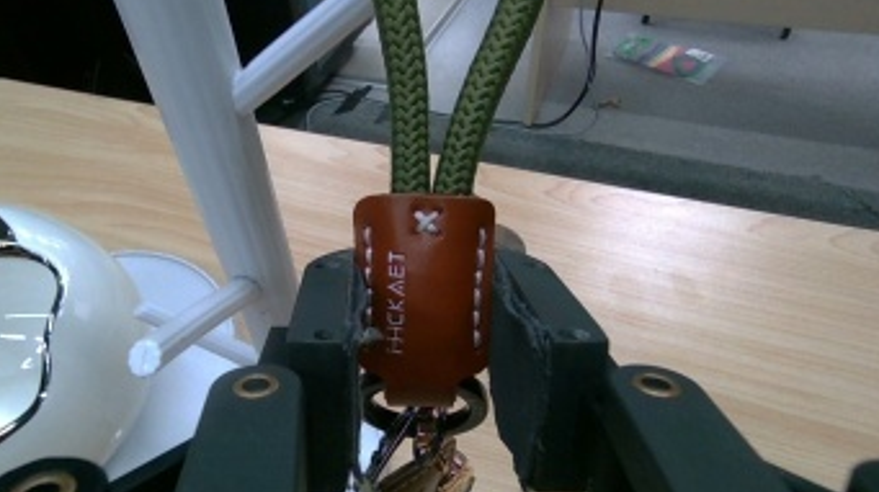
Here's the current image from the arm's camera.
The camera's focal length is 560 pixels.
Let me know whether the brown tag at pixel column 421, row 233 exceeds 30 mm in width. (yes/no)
No.
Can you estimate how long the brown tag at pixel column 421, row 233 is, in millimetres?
Approximately 33 mm.
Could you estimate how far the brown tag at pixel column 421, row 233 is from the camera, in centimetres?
It's roughly 8.6 cm from the lens.
